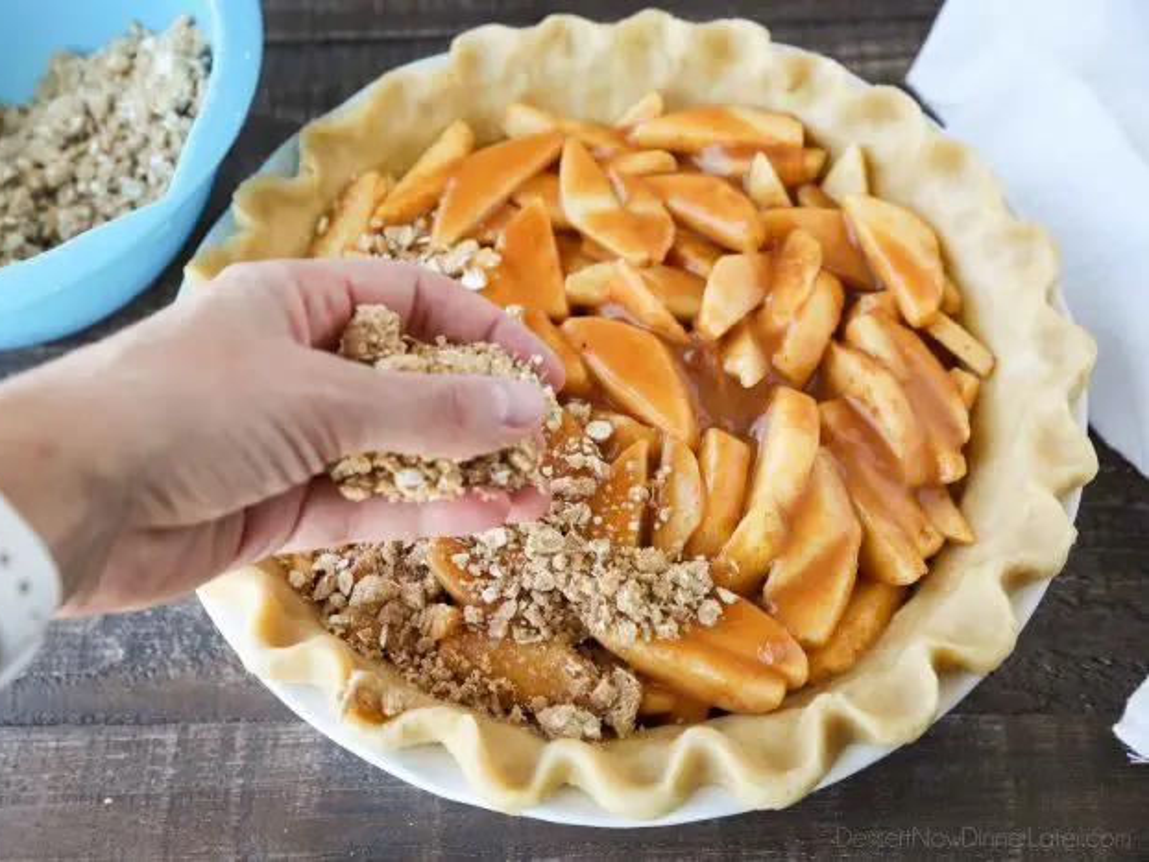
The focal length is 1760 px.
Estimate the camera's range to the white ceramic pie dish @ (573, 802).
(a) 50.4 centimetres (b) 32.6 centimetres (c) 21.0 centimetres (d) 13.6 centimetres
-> a
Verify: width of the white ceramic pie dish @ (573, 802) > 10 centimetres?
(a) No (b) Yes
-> b
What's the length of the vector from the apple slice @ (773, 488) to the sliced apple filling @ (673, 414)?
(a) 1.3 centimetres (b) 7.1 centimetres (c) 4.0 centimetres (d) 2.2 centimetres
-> c
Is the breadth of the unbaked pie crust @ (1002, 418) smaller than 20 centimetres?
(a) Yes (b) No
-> b
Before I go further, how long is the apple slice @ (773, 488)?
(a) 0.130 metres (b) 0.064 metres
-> b
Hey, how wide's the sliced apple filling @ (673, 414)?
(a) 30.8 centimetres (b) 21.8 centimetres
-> b
